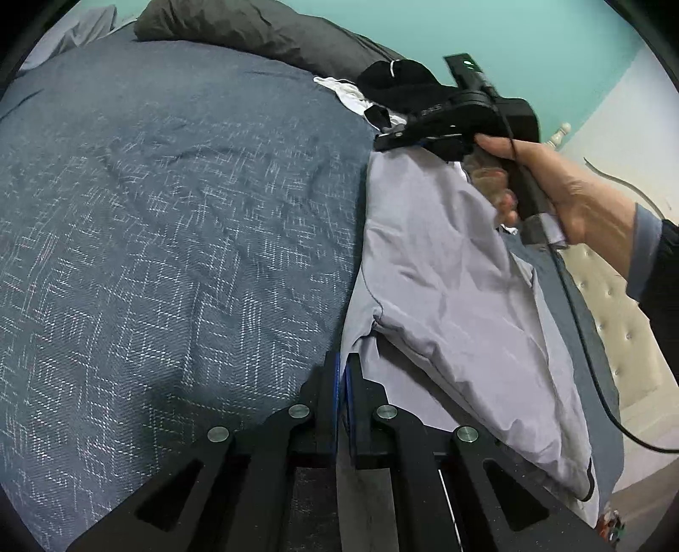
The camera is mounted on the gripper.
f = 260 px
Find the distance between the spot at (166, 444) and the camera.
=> Depth: 2.9 in.
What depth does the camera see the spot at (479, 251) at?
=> Somewhere near 7.5 in.
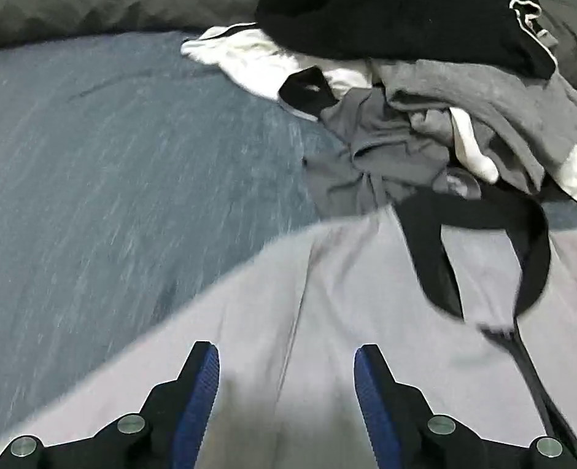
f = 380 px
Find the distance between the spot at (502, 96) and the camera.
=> Depth: 12.5 in.
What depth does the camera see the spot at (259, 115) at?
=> Somewhere near 15.0 in.
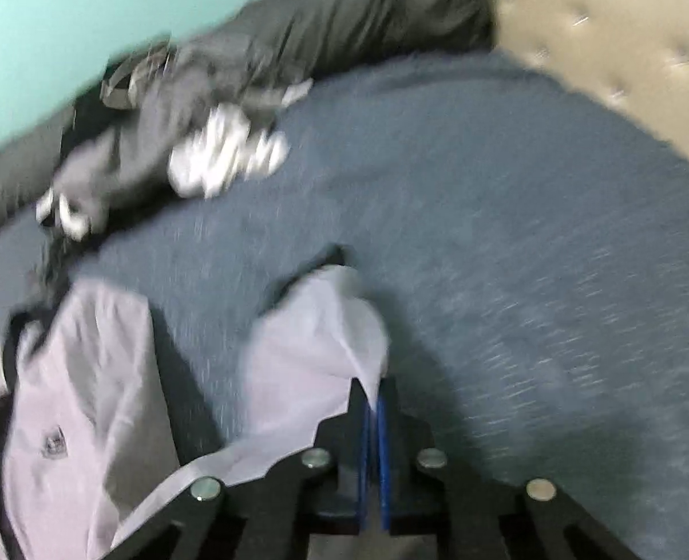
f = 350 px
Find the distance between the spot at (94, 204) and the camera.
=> Depth: 15.2 in.
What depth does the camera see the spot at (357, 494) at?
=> Somewhere near 2.7 in.
